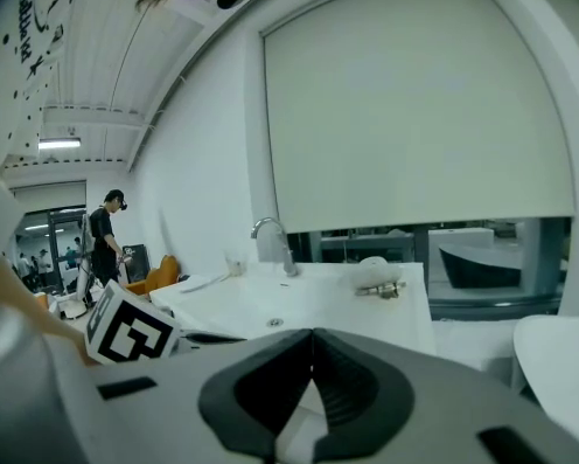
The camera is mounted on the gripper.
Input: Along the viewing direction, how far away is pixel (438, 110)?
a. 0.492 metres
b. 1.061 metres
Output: a
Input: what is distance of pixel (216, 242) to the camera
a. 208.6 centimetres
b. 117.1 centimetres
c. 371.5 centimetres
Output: b
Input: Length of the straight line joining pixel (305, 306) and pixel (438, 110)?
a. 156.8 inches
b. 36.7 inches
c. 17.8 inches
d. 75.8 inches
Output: b
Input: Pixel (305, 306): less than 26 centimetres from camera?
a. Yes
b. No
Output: b
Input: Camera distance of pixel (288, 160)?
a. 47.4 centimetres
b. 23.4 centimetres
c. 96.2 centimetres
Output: c
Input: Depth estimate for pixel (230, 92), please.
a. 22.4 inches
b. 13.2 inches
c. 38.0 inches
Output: c
